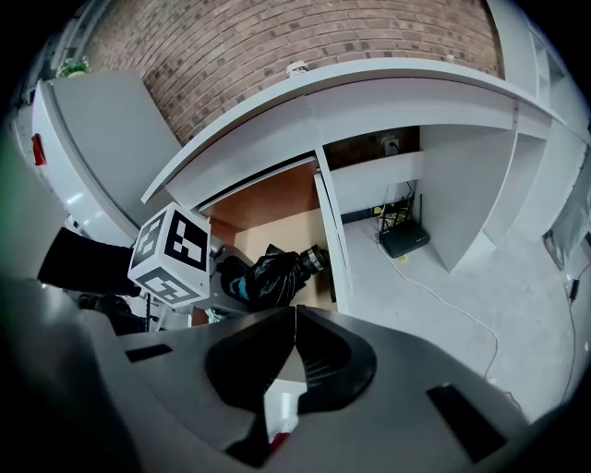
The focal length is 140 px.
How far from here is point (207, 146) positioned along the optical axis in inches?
6.76

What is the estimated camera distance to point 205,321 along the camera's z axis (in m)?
0.232

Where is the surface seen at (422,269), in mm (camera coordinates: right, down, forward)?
(627, 156, 545)

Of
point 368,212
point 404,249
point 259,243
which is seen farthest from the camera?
point 368,212

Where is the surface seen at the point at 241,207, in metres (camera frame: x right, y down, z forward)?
(-0.122, -0.068, 0.297)

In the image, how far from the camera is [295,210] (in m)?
0.323

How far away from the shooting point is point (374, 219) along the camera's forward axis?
31.84 inches

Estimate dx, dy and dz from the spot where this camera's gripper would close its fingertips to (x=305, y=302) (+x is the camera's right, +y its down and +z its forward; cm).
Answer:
(2.4, 6.7, 13.8)

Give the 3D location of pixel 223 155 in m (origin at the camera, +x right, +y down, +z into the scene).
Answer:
(-0.116, -0.130, 0.188)

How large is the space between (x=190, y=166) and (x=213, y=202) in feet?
0.300

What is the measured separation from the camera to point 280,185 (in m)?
0.252

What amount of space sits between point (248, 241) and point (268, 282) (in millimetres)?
212

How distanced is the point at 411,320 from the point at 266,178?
0.771m

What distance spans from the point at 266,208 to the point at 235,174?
10.9 cm

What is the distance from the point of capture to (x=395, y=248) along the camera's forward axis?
640 millimetres

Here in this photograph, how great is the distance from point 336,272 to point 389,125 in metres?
0.227

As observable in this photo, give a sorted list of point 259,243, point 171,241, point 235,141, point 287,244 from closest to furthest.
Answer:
point 171,241 < point 235,141 < point 287,244 < point 259,243

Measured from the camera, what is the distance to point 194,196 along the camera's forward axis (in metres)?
0.247

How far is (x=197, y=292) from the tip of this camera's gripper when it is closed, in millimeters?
87

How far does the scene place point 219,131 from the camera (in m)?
0.126

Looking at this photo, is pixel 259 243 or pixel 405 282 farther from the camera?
pixel 405 282

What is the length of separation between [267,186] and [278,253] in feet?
0.435

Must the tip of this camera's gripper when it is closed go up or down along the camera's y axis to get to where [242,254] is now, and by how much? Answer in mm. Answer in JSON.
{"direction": "up", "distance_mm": 23}

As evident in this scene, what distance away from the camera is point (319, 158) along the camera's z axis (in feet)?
0.639

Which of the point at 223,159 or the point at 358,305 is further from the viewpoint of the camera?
the point at 358,305

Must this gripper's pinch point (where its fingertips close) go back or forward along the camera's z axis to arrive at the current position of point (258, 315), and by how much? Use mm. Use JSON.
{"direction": "back", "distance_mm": 20}

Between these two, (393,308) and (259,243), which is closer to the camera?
(259,243)
